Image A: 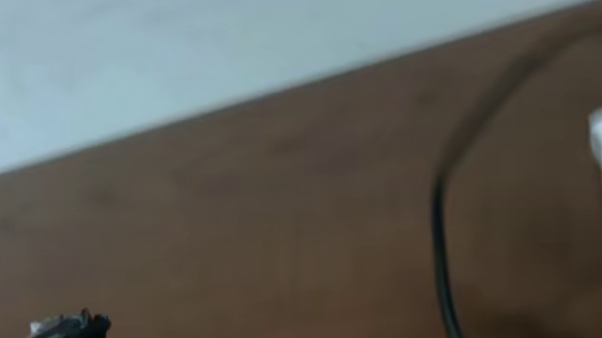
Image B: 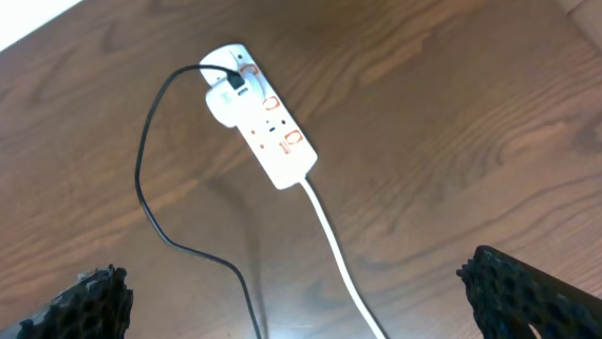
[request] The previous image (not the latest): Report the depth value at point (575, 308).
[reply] 293 mm
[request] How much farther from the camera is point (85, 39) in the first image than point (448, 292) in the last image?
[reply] 156 mm
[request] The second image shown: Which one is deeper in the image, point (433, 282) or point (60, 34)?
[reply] point (60, 34)
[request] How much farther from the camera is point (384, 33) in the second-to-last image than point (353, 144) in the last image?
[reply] 104 mm
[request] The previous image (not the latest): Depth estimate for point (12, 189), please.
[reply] 658 mm
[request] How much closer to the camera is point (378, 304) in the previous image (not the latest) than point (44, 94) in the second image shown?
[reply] 135 mm
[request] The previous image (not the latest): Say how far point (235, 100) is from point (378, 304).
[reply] 332 mm
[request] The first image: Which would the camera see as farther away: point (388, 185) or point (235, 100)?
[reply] point (235, 100)
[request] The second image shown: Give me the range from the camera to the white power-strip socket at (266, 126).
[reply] 433 mm
